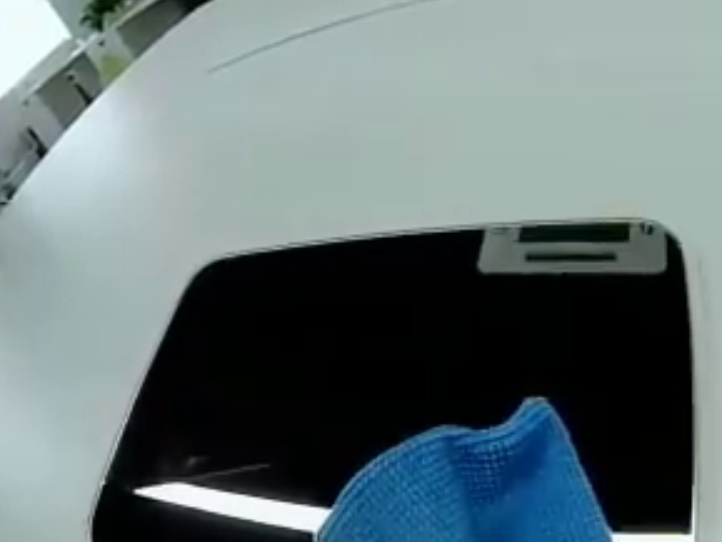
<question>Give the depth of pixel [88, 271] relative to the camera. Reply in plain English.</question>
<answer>About 14.2 inches.</answer>
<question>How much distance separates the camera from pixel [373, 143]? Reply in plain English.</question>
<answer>Looks like 11.7 inches.</answer>
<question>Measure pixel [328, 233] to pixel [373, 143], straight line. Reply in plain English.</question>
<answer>About 2.9 inches, straight-line.</answer>
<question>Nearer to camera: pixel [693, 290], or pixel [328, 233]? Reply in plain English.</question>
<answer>Closer: pixel [693, 290]</answer>
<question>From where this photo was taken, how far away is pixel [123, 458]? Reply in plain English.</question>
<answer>It's about 8.3 inches away.</answer>
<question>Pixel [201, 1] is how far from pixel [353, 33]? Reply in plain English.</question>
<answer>Just about 154.7 inches.</answer>
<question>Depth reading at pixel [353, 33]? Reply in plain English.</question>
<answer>Pixel [353, 33] sits about 17.8 inches away.</answer>
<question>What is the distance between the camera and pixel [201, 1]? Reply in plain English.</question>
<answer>Close to 142.8 inches.</answer>
